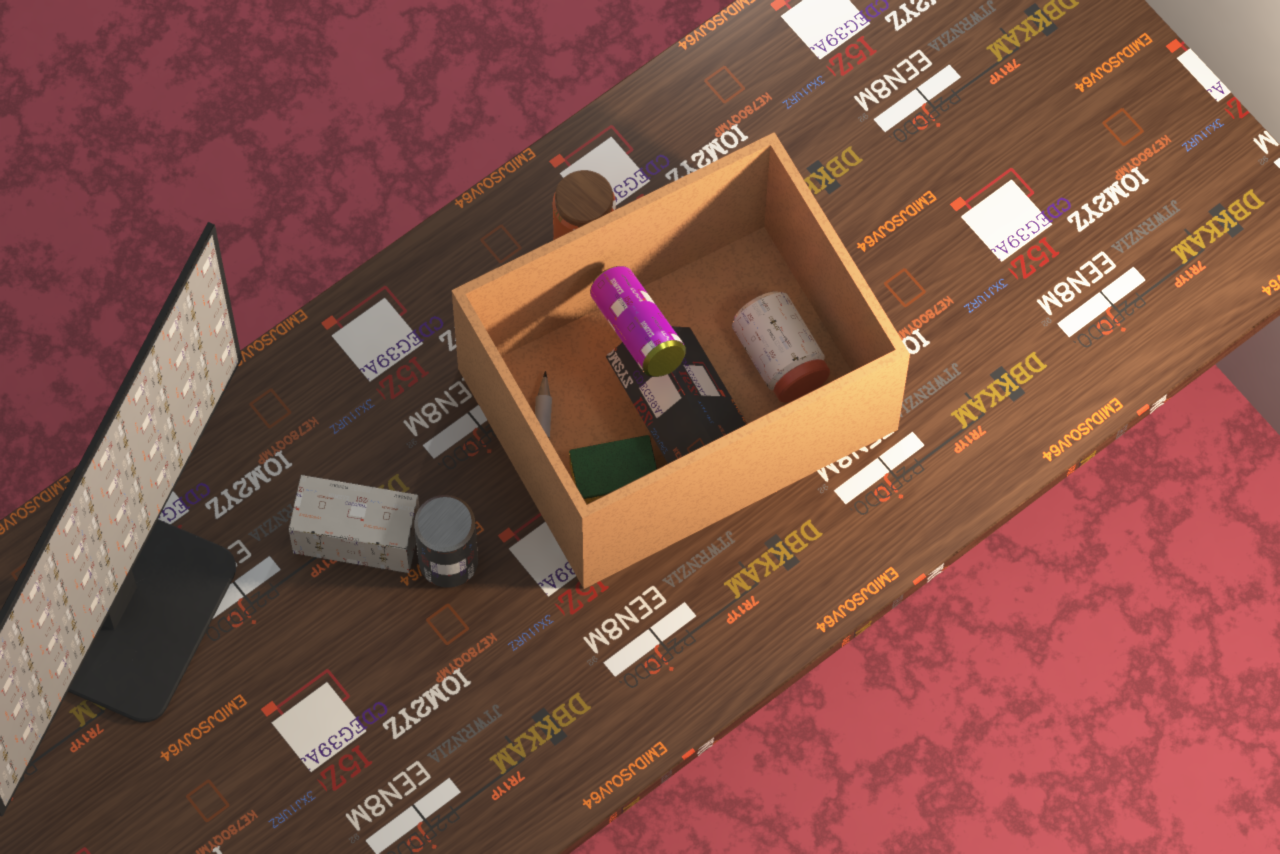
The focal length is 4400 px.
- Report the point-to-point distance between the can seen at [637, 321] and the monitor seen at [109, 544].
- They're about 0.63 metres apart.
- How far is the box seen at [354, 524] from me, looking through this camera?
- Estimated at 4.82 metres.
- How far does the camera sit from the point at [691, 100]?
- Roughly 5.10 metres from the viewpoint.
- Work out how far the point at [807, 366] is from the box seen at [354, 524].
- 0.53 metres or so.
